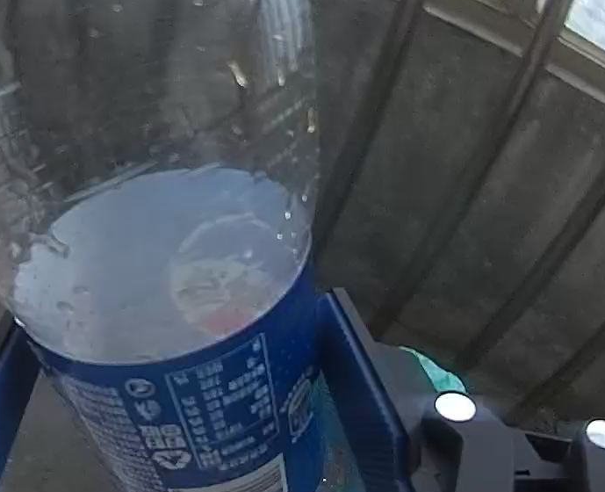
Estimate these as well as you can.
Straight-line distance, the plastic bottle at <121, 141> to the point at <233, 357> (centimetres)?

3.8 cm

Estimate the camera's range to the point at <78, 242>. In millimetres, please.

72 mm

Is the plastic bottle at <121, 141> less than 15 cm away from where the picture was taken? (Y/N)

Y

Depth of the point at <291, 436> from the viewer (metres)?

0.106 m

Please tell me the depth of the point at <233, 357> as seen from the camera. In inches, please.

3.3 in

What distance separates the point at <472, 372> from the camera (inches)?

36.5 in

